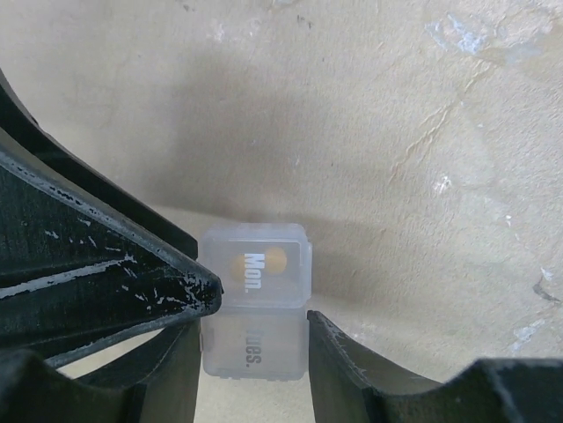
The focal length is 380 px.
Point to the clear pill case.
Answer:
(256, 304)

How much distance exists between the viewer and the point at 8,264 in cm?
9.6

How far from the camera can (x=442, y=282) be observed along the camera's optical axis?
177 mm

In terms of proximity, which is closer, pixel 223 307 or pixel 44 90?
pixel 223 307

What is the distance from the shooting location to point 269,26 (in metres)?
0.190

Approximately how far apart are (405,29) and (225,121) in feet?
0.312

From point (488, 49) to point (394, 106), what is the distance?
4.3cm

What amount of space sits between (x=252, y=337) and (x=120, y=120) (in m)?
0.152

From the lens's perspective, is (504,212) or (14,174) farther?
(504,212)

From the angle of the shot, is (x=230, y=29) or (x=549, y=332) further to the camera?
(x=230, y=29)

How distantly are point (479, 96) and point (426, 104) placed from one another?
21 mm

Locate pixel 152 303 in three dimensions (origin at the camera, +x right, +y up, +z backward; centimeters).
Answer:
(-4.0, -2.9, -11.6)

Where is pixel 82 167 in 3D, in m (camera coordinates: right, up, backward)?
(-0.075, 0.016, -0.140)

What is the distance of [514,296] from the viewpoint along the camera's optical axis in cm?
17.0

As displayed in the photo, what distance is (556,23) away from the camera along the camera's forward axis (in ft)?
0.519

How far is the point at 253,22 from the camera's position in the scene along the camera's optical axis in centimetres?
19.2

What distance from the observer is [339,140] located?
0.185 meters

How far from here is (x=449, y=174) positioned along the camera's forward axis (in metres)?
0.173
